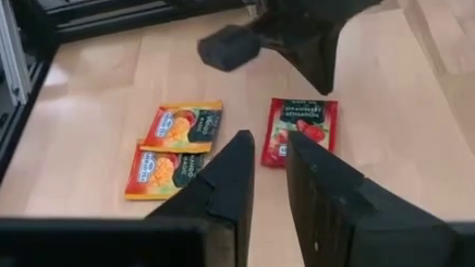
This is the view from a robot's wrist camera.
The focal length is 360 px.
Prompt: Hauling the orange tea sachet at (185, 125) over to the red sachet at (303, 116), which side of the orange tea sachet at (185, 125) is the trailing side, right or left?
Response: left

Prompt: Starting at the orange tea sachet at (185, 125) and applying the offset to the red sachet at (303, 116) twice, on which side of the red sachet at (303, 116) do you land, left or right?
Response: right

